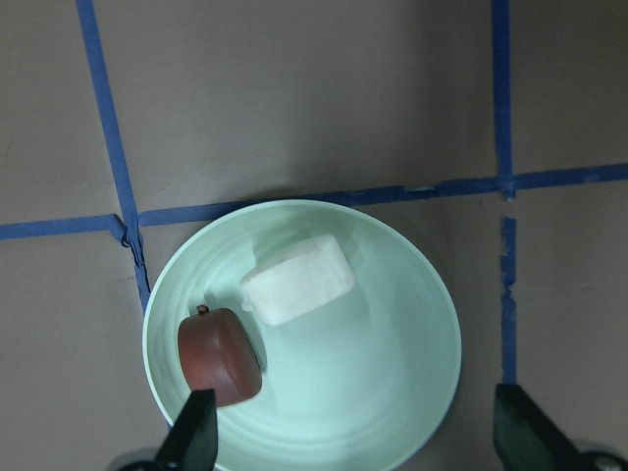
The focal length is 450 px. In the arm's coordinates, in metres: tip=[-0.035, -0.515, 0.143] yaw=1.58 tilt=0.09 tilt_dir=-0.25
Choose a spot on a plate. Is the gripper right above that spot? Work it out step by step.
Plate: at (360, 373)
Going straight down, the gripper lands at: (341, 280)
Gap right in the image ≈ 0.012 m
Gap up in the image ≈ -0.066 m
Image right, in the arm's axes = (cos(yaw), sin(yaw)) = (cos(1.58), sin(1.58)) = (-0.009, 1.000)
Image up, in the arm's axes = (-sin(yaw), cos(yaw)) = (-1.000, -0.009)
Move = gap right × image right + gap up × image up = 0.012 × (-0.009, 1.000) + (-0.066) × (-1.000, -0.009) = (0.066, 0.013) m
New position = tip + move = (-0.035, -0.515) + (0.066, 0.013) = (0.031, -0.502) m
Length of the move = √(0.066² + 0.013²) = 0.067 m
Lined up (within 0.02 m)? 0.067 ≥ 0.02, so no
